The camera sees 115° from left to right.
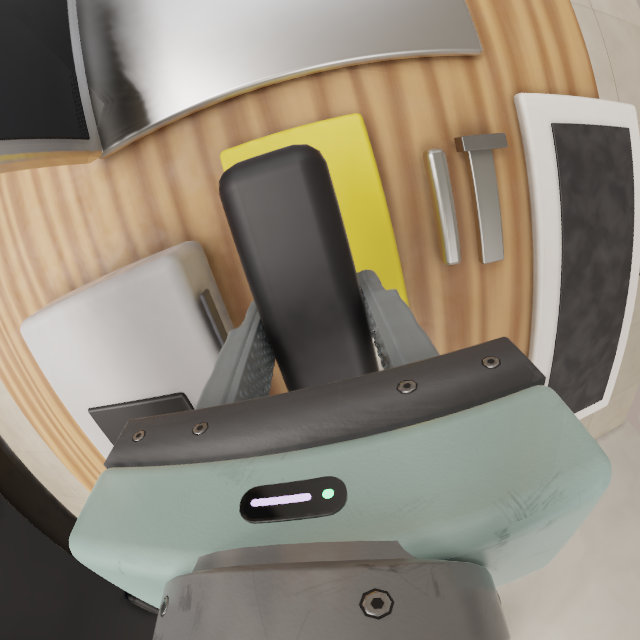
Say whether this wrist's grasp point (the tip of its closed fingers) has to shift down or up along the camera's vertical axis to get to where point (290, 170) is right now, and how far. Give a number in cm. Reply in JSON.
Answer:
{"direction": "up", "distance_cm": 4.9}

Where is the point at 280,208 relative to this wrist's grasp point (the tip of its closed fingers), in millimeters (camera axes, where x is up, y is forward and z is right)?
(35, -62, -14)

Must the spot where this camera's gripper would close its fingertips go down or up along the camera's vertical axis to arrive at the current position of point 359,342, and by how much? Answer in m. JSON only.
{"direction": "down", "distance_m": 0.021}

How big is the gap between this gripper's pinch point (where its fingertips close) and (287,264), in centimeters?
5.6

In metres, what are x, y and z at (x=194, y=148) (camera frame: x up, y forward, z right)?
(0.194, 0.307, -0.142)

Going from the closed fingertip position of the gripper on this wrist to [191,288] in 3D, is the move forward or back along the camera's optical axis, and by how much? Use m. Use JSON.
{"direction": "forward", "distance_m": 0.115}

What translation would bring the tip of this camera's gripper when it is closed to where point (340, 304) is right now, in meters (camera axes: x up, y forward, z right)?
(-0.004, -0.047, 0.011)

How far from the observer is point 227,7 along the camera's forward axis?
21.7 centimetres

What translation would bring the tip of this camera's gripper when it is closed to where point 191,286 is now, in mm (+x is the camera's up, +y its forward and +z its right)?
(23, 115, -126)

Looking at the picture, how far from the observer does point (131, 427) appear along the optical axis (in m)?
0.078

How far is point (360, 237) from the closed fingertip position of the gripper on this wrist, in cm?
16.5

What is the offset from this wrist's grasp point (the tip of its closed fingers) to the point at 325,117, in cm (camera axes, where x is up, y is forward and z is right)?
(20.9, 11.3, 0.8)

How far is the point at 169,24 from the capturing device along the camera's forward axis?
220 millimetres

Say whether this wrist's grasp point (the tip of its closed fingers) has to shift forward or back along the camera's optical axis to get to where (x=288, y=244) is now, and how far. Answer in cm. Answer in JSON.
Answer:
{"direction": "back", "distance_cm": 5.7}

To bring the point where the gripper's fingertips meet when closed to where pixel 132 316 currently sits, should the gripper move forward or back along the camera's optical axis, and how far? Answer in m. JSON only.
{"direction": "forward", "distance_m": 0.113}

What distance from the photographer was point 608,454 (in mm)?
1595

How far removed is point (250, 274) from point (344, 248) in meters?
0.042

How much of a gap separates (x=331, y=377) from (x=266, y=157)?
104 mm

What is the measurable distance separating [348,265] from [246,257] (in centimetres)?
4.4

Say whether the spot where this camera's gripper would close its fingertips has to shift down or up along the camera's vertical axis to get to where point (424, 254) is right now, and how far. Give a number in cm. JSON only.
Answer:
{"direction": "up", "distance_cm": 6.9}
